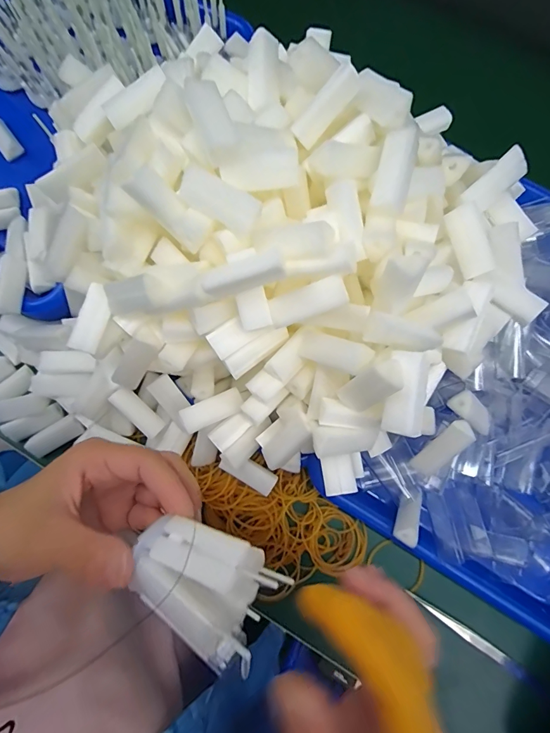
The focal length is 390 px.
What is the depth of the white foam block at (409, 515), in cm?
29.2
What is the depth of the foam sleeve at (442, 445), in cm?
26.6
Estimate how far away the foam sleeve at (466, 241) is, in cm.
24.8
